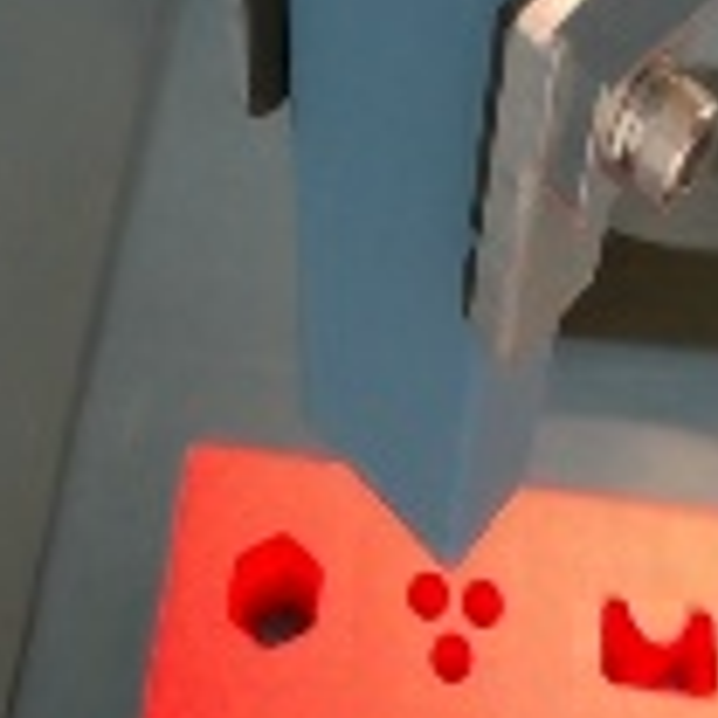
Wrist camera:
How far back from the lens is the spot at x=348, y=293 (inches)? about 6.8 in
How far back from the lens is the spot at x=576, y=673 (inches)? about 15.3 in
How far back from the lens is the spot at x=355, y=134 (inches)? about 5.8 in
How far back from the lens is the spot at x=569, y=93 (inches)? about 4.1 in
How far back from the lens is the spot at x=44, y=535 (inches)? about 18.0 in
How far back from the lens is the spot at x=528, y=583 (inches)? about 15.9 in
